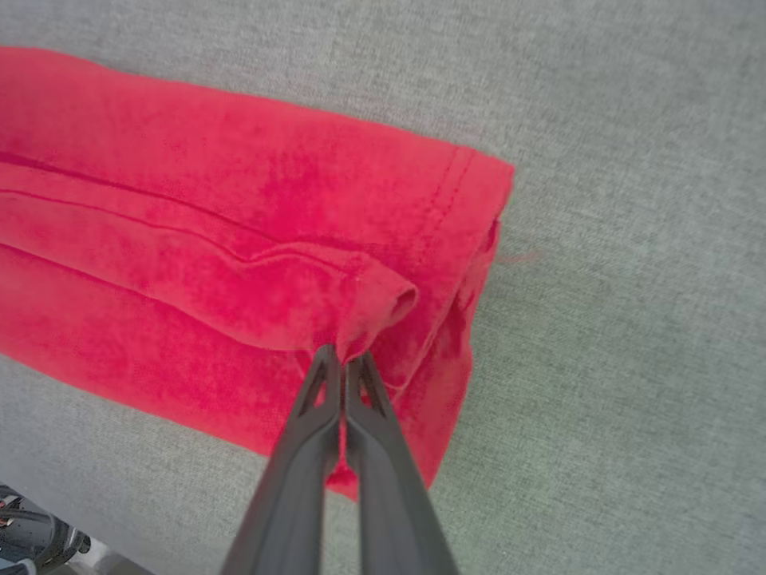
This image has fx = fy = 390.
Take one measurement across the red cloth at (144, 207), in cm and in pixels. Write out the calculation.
True size ~ 12.2 cm
Endpoints: (104, 396), (172, 81)
Size in pixels = sqrt((172 - 104)**2 + (396 - 81)**2) = 322 px
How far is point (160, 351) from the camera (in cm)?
14.4
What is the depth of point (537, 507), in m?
0.129
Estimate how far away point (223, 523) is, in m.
0.155
